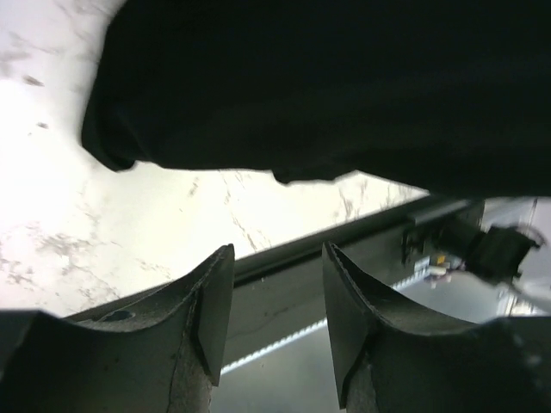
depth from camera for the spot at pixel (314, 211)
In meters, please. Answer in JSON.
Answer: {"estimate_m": 0.440}
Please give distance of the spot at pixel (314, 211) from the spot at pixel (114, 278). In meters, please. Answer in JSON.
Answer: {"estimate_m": 0.245}
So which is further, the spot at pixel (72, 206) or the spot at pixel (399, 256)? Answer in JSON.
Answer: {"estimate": "spot at pixel (399, 256)"}
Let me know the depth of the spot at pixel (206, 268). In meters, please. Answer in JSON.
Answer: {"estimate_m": 0.111}
